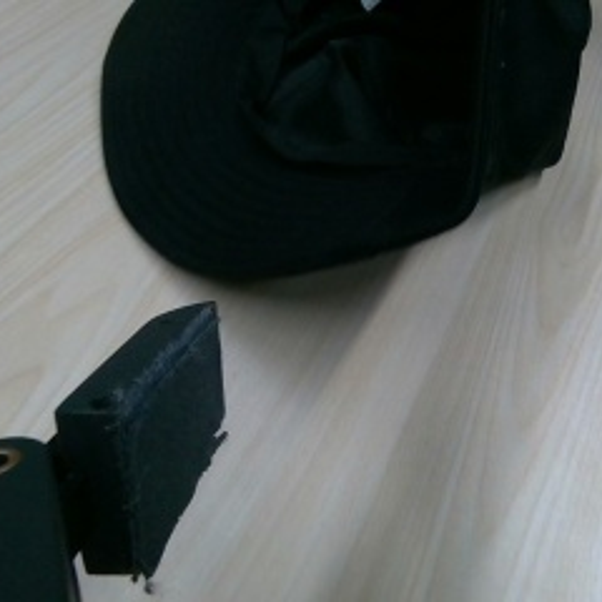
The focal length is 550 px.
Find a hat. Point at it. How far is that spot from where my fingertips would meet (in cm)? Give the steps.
Where the fingertips would meet: pixel (417, 337), depth ≈ 11.4 cm
Hat: pixel (317, 121), depth ≈ 28.0 cm
Ahead = object depth - fingertip depth = 28.0 - 11.4 = 16.6 cm
Right of the fingertips ≈ -3.7 cm
Down from the fingertips ≈ -10.0 cm
Distance = √(ahead² + right² + down²) = √(16.6² + (-3.7)² + (-10.0)²) = 19.7 cm
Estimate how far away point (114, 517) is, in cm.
6.7
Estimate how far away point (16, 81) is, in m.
0.30
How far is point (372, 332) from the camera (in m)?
0.21
